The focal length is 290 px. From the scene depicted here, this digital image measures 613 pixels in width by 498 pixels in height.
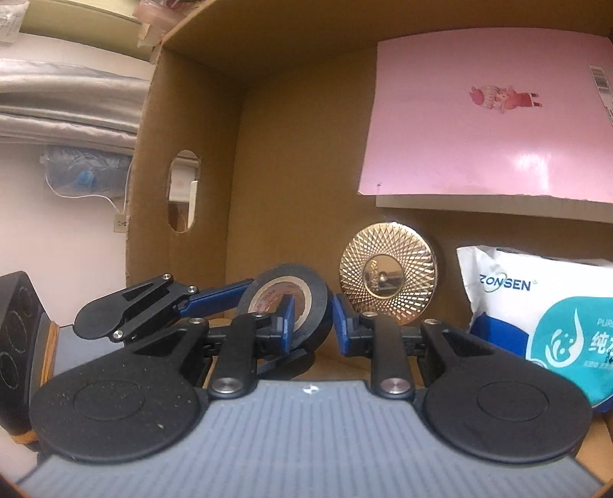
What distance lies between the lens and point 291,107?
9.66 inches

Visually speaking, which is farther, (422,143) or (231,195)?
(231,195)

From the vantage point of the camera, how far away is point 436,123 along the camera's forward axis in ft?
0.478

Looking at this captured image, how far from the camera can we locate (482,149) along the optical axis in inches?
4.98

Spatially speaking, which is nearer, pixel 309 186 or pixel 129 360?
pixel 129 360

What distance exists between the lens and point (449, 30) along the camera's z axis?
0.150m

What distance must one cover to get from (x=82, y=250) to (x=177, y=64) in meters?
1.322

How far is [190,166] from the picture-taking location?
25.9cm

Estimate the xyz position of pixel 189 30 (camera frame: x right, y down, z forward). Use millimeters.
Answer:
(-108, -184, 186)

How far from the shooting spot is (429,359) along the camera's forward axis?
0.077 m

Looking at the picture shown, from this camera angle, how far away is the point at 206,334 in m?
0.085

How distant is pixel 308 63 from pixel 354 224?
16.1 centimetres

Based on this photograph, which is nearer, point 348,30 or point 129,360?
point 129,360

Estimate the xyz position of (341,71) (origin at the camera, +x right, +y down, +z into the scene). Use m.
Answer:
(0.026, -0.143, 0.214)

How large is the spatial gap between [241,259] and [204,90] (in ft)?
0.588

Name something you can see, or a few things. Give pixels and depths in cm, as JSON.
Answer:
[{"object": "round gold disc", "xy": [388, 273], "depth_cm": 14.5}]

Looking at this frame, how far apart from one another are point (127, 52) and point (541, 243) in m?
1.454

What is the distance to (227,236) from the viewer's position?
298mm
